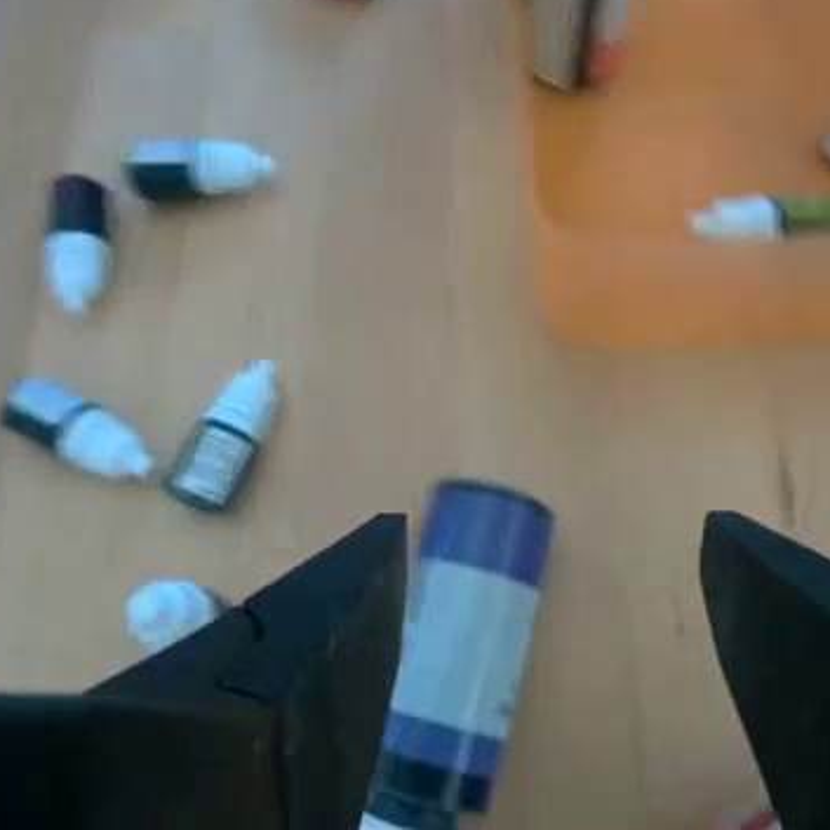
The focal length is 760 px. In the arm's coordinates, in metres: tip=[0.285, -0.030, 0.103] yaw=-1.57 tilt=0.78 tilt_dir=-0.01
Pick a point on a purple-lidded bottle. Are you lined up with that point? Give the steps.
Purple-lidded bottle: pixel (464, 643)
Where the gripper would land if lowered vertically: (506, 635)
Offset right in the image ≈ -0.010 m
Offset up in the image ≈ -0.002 m
Image right, in the arm's axes = (cos(yaw), sin(yaw)) = (cos(-1.57), sin(-1.57)) = (0.001, -1.000)
Image up, in the arm's axes = (-sin(yaw), cos(yaw)) = (1.000, 0.001)
Move = offset right × image right + offset up × image up = -0.010 × (0.001, -1.000) + (-0.002) × (1.000, 0.001) = (-0.002, 0.010) m
Target = tip + move = (0.285, -0.030) + (-0.002, 0.010) = (0.283, -0.020) m
Length of the move = √((-0.002)² + 0.010²) = 0.010 m
Lined up (within 0.02 m)? 0.010 < 0.02, so yes
